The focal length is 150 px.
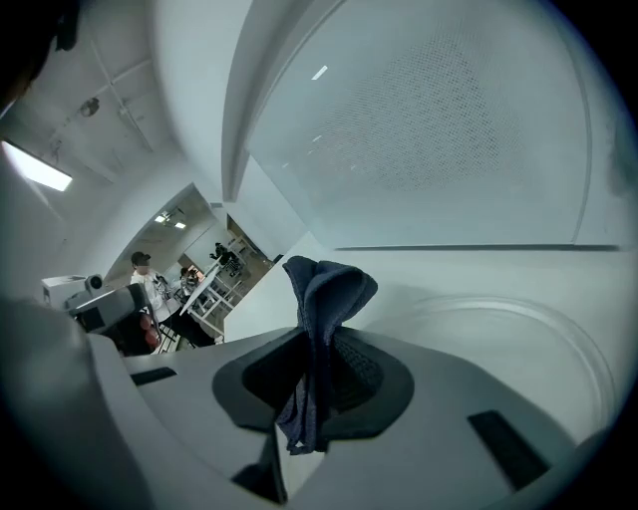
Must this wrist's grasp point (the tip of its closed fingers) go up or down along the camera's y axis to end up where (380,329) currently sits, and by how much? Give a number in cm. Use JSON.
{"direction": "down", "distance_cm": 2.8}

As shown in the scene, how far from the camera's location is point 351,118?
0.338 feet

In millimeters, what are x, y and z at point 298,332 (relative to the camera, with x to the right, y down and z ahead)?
(-12, 49, 85)

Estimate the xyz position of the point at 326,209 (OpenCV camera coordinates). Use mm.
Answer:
(13, -63, 217)

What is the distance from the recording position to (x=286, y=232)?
1.79 metres

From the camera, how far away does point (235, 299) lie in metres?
2.48

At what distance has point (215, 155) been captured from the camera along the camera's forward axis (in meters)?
1.03

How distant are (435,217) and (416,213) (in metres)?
0.02

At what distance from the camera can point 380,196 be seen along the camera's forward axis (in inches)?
5.85

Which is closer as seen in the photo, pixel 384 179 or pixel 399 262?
pixel 384 179

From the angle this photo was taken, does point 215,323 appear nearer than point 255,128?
No

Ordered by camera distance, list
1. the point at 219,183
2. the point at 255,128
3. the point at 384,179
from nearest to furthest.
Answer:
1. the point at 384,179
2. the point at 255,128
3. the point at 219,183

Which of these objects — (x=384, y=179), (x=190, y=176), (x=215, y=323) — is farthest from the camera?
(x=215, y=323)

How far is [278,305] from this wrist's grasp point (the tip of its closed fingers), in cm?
21.3

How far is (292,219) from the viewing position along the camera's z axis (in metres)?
1.40

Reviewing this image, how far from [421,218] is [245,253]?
5.50m

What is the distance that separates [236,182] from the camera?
1.67 meters

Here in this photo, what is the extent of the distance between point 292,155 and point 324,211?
0.09 metres

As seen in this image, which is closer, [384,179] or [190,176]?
[384,179]

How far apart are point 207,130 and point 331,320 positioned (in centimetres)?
143.1

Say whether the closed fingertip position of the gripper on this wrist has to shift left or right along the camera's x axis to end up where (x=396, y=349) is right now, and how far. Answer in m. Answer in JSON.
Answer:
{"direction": "right", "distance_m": 0.047}

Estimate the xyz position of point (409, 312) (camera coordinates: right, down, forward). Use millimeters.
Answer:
(93, 61, 134)

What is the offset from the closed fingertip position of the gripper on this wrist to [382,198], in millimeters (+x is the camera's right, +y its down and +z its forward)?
(76, -110, 43)

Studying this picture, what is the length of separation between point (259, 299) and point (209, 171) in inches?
77.69

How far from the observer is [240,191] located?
71.05 inches

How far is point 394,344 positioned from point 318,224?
219 mm

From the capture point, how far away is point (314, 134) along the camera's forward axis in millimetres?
134
